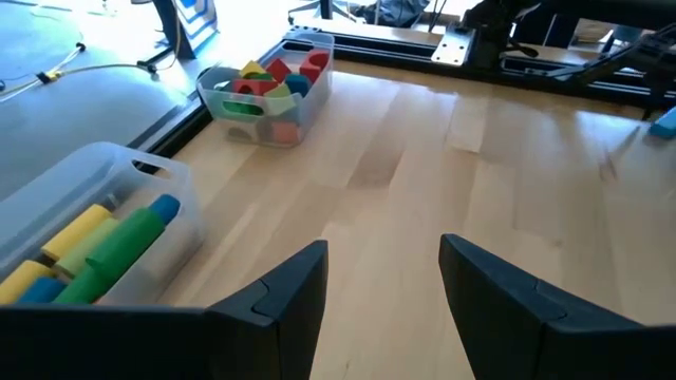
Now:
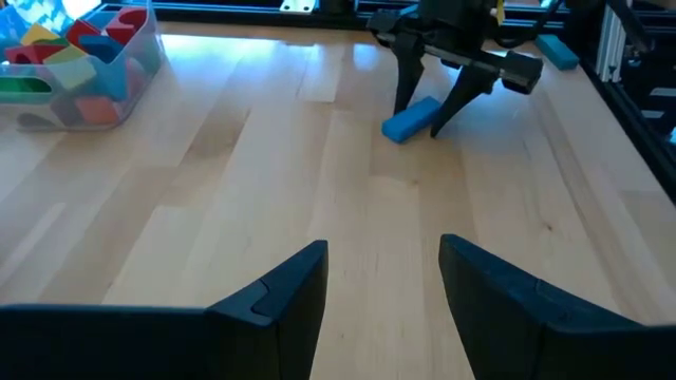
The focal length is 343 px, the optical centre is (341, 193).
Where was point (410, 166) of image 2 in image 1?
[553, 227]
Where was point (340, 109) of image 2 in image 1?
[485, 160]
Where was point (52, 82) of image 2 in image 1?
[266, 110]
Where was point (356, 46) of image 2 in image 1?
[500, 101]
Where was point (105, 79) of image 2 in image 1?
[299, 110]
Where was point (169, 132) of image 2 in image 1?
[336, 158]
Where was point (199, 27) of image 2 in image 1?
[357, 66]
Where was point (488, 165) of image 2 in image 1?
[637, 240]
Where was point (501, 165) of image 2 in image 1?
[652, 243]
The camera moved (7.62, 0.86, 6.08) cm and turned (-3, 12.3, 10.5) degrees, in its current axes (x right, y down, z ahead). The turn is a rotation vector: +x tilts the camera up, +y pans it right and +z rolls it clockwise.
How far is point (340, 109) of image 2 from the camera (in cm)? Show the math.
Match in image 1: (485, 160)
Lens distortion: small
With the camera's turn undone = (485, 160) rotated by (3, -12.3, -10.5) degrees = (396, 126)
Shift in x = 396 − 340 = 56 px
Pixels from centre = 396 − 341 = 55 px
Depth = (focal length × move right − pixels from centre × move ahead) ÷ shift = (343 × 7.62 − 55 × 6.08) ÷ 56 = (2613.66 − 334.4) ÷ 56 = 2279.26 ÷ 56 = 40.7 cm
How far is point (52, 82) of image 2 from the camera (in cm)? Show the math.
Match in image 1: (266, 110)
Lens distortion: small
With the camera's turn undone = (266, 110) rotated by (3, -12.3, -10.5) degrees = (165, 107)
Shift in x = 165 − 52 = 113 px
Pixels from centre = 165 − 341 = -176 px
Depth = (focal length × move right − pixels from centre × move ahead) ÷ shift = (343 × 7.62 − (-176) × 6.08) ÷ 113 = (2613.66 − (-1070.08)) ÷ 113 = 3683.74 ÷ 113 = 32.6 cm
